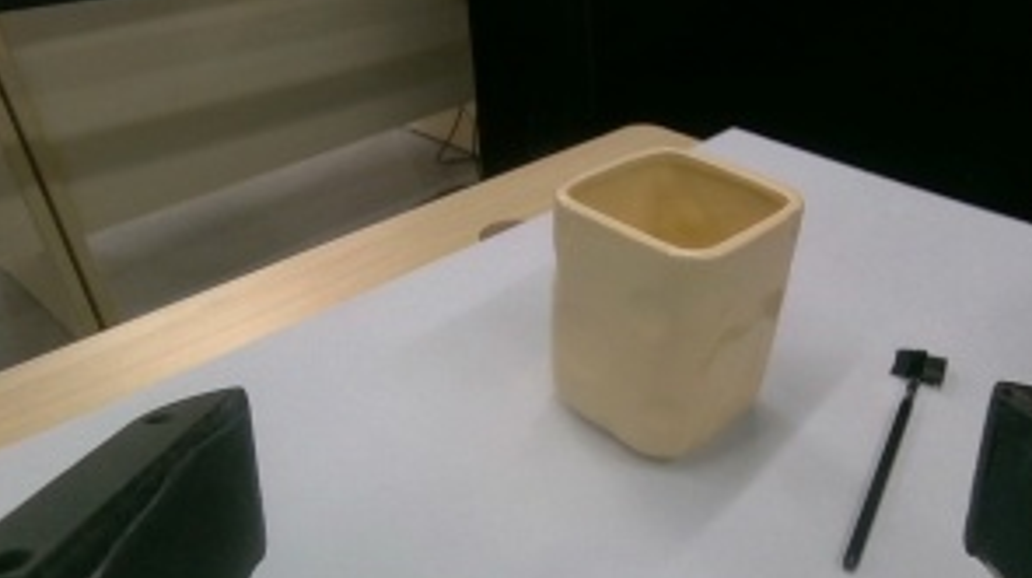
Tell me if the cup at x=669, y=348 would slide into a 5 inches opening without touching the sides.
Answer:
Yes.
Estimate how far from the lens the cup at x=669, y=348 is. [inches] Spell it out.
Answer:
Twelve inches.
